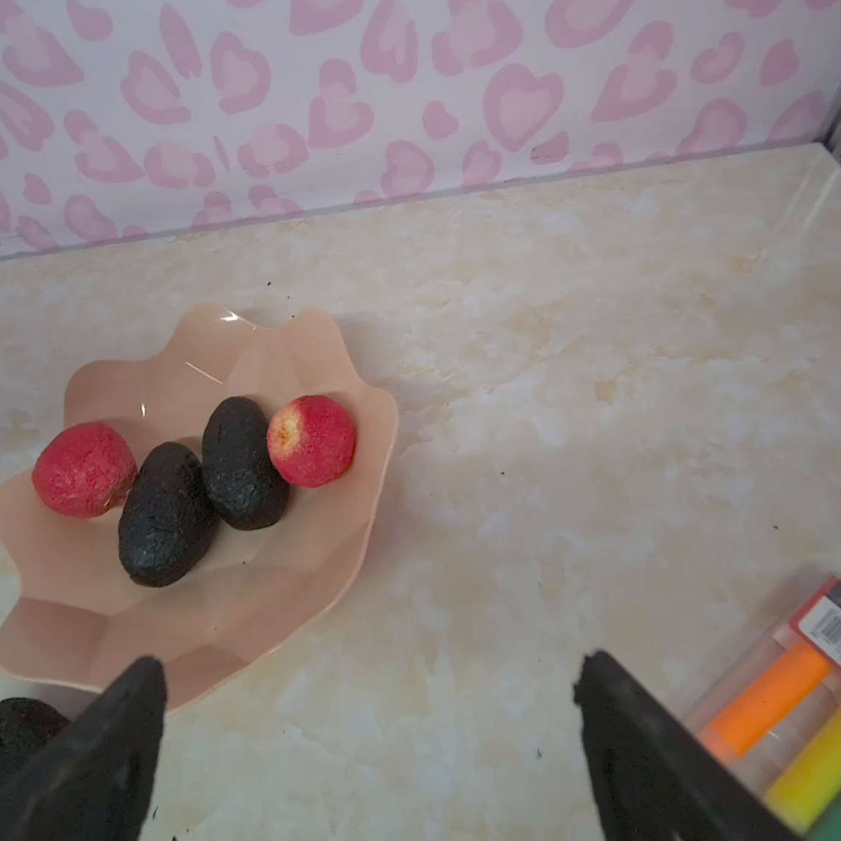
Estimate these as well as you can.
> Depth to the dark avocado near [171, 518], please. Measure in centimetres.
Approximately 29.3 cm.
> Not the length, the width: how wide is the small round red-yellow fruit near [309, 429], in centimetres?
Around 5.2 cm, I'd say.
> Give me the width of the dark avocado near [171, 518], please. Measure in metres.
Close to 0.054 m.
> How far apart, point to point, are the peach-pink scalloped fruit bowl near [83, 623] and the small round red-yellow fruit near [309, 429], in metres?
It's about 0.163 m.
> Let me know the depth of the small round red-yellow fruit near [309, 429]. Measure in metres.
Close to 0.288 m.
